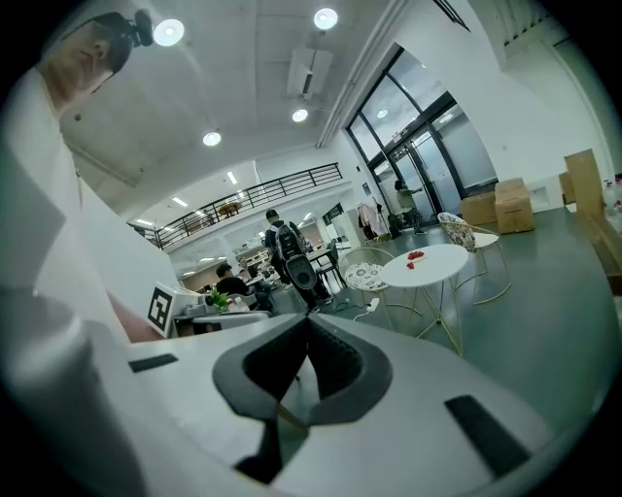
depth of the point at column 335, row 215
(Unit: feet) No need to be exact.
21 feet
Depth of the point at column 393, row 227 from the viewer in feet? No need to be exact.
14 feet
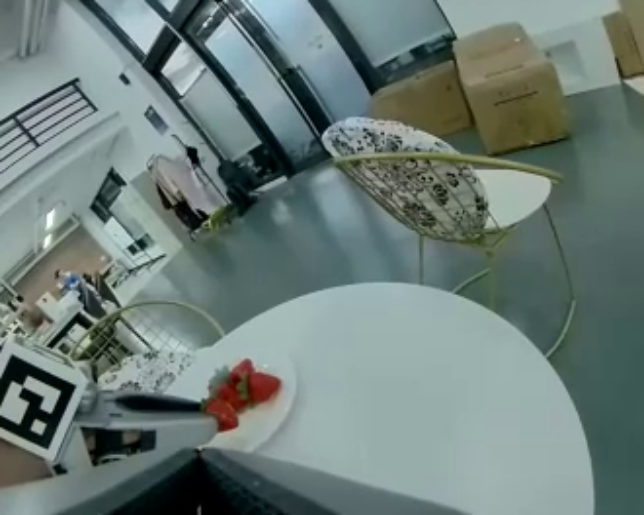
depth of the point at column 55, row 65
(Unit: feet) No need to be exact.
11 feet
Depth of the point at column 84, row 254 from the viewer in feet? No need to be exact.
14 feet
